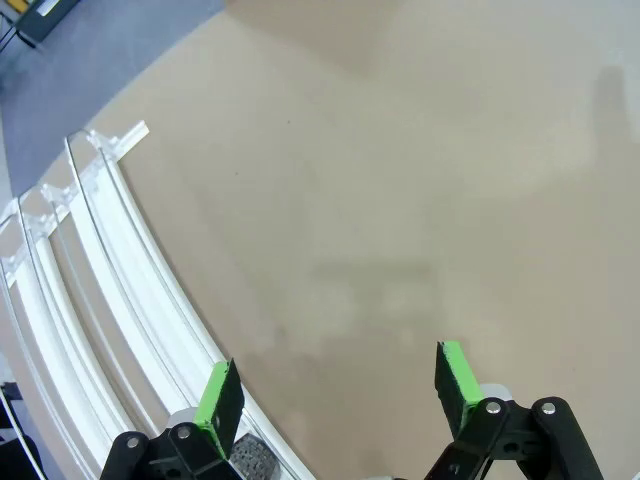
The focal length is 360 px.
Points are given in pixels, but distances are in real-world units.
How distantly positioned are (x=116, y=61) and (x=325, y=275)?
1.47 m

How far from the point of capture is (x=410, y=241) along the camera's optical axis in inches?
9.50

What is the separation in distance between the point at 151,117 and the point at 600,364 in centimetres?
42.5

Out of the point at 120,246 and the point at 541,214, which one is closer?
the point at 541,214

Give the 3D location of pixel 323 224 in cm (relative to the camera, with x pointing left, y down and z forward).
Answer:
(-0.2, -1.5, 25.2)

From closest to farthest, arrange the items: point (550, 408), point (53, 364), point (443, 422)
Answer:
point (550, 408) → point (443, 422) → point (53, 364)

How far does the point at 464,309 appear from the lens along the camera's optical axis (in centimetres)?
23.0

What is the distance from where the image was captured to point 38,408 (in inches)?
10.67

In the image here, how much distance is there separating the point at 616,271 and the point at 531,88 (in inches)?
6.32

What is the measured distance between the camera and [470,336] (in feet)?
0.74

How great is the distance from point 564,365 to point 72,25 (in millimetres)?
2177

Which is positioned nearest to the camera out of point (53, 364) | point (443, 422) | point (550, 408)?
point (550, 408)

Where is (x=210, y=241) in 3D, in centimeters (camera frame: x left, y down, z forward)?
(8.2, -0.3, 26.3)

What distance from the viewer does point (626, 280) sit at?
0.21 m

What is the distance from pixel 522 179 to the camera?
0.23m

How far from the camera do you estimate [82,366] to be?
0.856 feet

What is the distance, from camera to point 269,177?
263mm

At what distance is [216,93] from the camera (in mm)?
281

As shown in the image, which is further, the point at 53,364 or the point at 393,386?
the point at 53,364

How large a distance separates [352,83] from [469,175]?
11.4cm

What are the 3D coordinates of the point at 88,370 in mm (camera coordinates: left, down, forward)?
(203, 109, 260)

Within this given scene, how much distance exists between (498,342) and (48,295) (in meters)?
0.39

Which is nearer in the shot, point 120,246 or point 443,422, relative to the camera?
point 443,422
